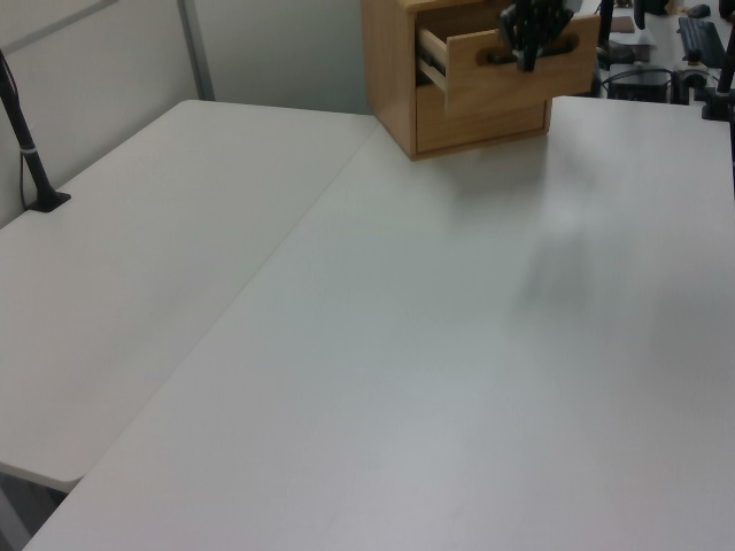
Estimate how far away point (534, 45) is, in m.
1.123
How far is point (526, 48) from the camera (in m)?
1.117
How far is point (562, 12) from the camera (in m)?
1.109
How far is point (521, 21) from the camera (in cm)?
108.7
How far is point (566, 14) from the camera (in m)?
1.106
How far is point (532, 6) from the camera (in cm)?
107.5
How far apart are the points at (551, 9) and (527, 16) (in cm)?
3.8
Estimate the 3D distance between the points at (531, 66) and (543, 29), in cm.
6.2
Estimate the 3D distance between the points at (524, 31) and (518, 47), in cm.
2.6
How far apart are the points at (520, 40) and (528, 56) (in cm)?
4.1
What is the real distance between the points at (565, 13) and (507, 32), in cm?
10.4
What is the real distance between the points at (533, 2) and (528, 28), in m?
0.037
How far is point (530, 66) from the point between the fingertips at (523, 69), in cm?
1.4
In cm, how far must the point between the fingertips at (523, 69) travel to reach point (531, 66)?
1.6
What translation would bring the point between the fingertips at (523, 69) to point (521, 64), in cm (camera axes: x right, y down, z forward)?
-0.5, -0.3, -1.6
